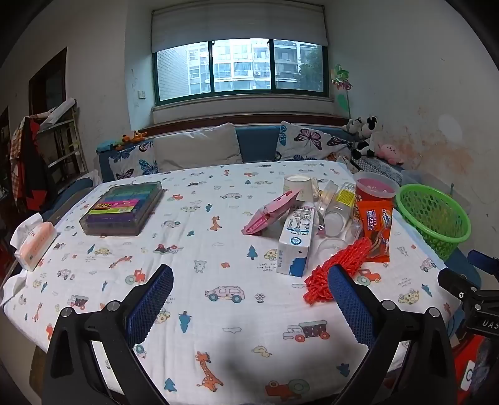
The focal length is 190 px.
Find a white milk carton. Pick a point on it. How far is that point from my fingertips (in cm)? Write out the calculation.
Where the fingertips would meet: pixel (248, 262), depth ~ 13.1 cm
White milk carton: pixel (295, 238), depth ~ 24.4 cm
Ahead = object depth - fingertip depth = 24.4 - 13.1 = 11.3 cm
Right of the fingertips ~ 6.1 cm
Down from the fingertips ~ -0.1 cm
Distance = sqrt(ahead**2 + right**2 + down**2) = sqrt(11.3**2 + 6.1**2 + (-0.1)**2) = 12.8 cm
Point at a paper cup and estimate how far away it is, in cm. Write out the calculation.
Pixel: (297, 182)
Opposite edges: (283, 185), (312, 189)
Size in the image = sqrt((312 - 283)**2 + (189 - 185)**2) = 29 px
Real size ~ 5.5 cm
Distance = focal length * real size / size in the image = 190 * 5.5 / 29 = 36.0 cm
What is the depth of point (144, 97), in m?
1.469
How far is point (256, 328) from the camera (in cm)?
20.1
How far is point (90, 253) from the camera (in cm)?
30.5
